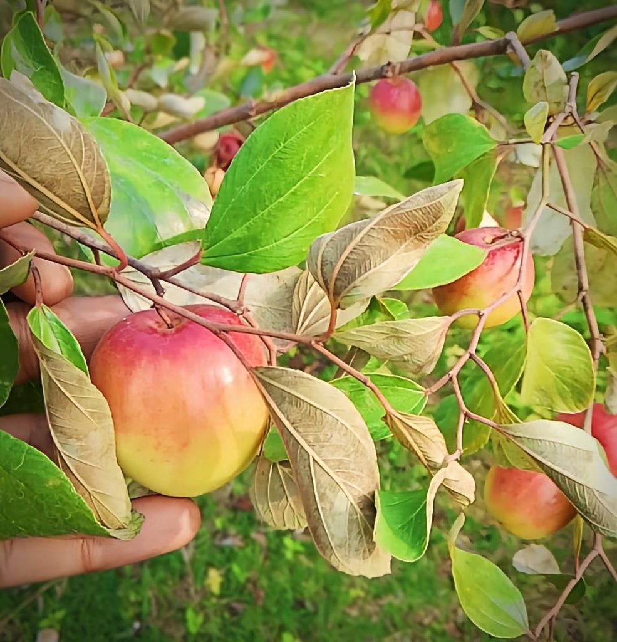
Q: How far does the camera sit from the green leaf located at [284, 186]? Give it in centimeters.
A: approximately 25.5 cm
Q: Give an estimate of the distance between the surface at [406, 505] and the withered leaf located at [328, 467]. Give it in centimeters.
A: approximately 2.2 cm
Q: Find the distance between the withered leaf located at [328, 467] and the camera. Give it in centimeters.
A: approximately 26.2 cm
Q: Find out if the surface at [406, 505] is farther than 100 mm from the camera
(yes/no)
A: yes
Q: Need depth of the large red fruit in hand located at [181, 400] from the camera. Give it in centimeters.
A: approximately 27.5 cm
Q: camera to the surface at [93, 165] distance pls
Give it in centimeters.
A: approximately 24.9 cm
